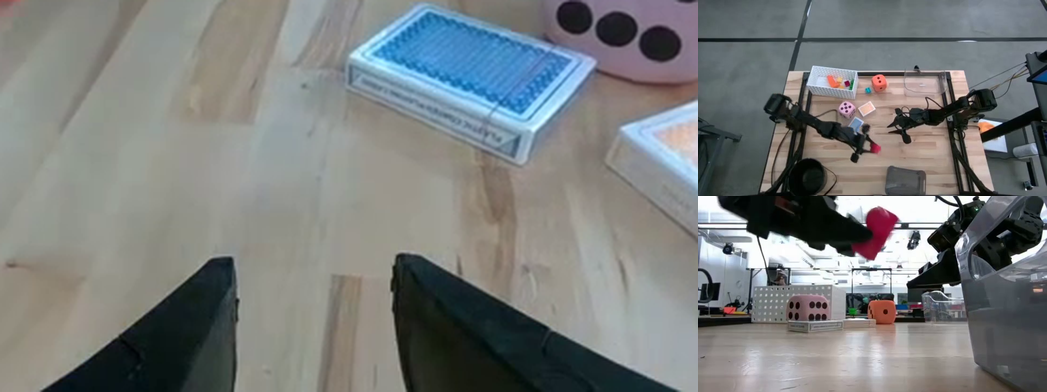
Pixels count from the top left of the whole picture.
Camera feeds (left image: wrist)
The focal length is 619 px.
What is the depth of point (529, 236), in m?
0.23
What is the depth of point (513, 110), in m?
0.25
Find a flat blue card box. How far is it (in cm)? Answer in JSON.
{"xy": [470, 76], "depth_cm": 26.7}
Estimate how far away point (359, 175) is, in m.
0.25
